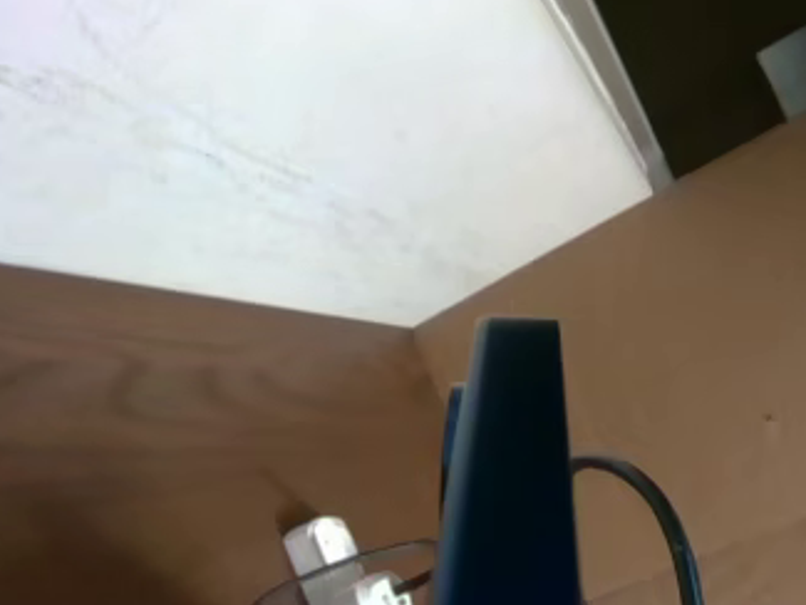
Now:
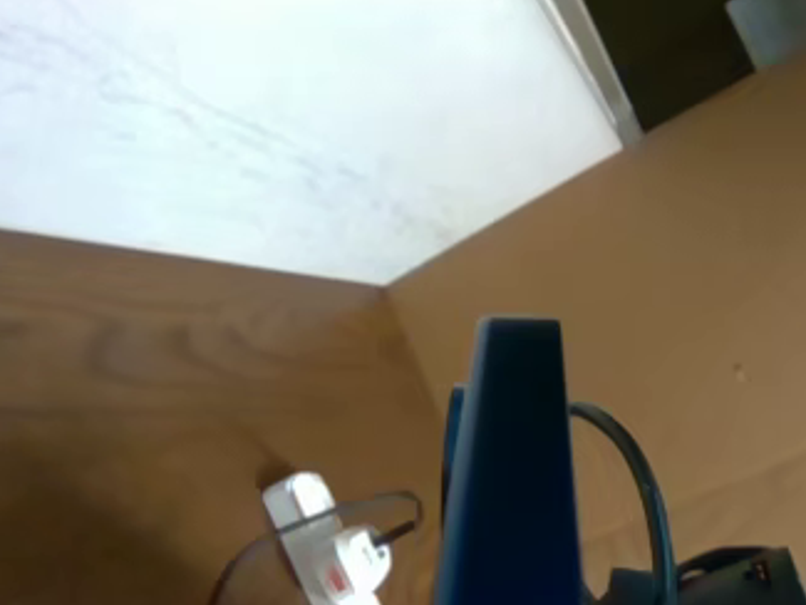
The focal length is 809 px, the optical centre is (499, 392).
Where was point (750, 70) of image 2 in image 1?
[781, 119]
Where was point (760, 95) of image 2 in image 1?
[792, 142]
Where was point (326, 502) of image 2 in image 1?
[347, 548]
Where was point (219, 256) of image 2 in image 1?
[248, 297]
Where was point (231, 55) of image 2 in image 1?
[266, 101]
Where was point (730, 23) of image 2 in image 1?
[761, 72]
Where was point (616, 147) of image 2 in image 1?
[646, 193]
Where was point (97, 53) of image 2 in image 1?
[134, 98]
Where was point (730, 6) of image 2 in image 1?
[761, 55]
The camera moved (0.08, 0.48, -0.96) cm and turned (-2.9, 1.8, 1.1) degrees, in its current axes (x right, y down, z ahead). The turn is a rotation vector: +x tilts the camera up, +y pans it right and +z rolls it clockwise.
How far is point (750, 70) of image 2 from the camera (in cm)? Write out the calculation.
Match in image 1: (781, 119)
Lens distortion: small
Without the rotation = (781, 119) rotated by (2.9, -1.8, -1.1) degrees = (752, 70)
Shift in x = 752 − 750 = 2 px, too small to triangulate
Depth ≈ 91.1 cm
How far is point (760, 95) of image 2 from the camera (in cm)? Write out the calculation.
Match in image 1: (792, 142)
Lens distortion: small
Without the rotation = (792, 142) rotated by (2.9, -1.8, -1.1) degrees = (763, 94)
Shift in x = 763 − 760 = 3 px, too small to triangulate
Depth ≈ 88.5 cm
